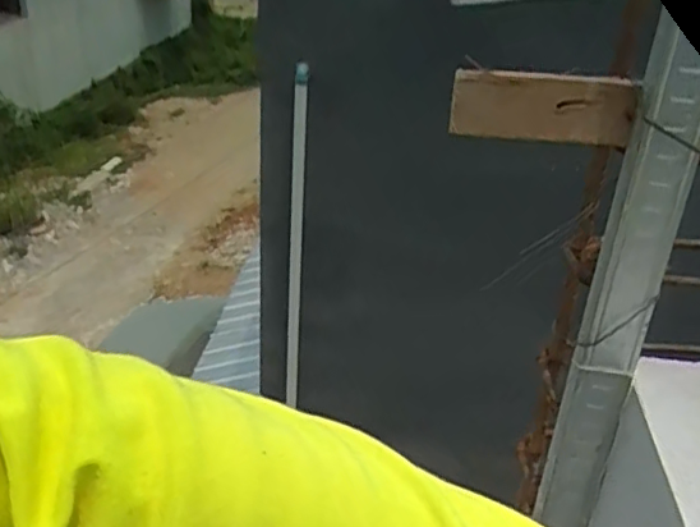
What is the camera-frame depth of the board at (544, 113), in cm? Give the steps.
Edges: (451, 100), (634, 113)
Real size parallel to the image plane: about 10.3 cm
Size in pixels = sqrt((634 - 451)^2 + (113 - 100)^2) = 183 px
Focal length: about 730 px
Distance = focal length * real size / size in pixels = 730 * 10.3 / 183 = 41.1 cm
